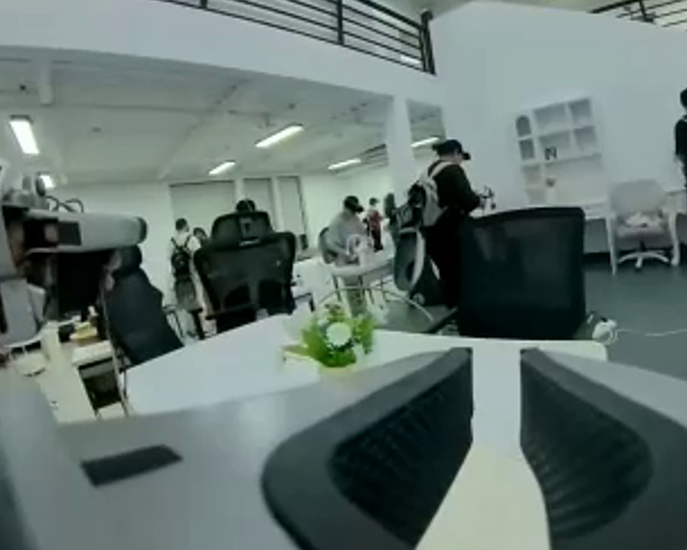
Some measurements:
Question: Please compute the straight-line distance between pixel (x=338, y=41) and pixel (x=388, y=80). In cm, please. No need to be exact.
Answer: 73 cm

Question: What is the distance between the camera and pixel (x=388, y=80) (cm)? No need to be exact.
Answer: 361 cm

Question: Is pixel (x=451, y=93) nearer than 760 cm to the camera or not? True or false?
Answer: True

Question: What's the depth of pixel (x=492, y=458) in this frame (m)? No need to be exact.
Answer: 0.41 m

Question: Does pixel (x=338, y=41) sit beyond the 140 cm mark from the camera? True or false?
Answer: True

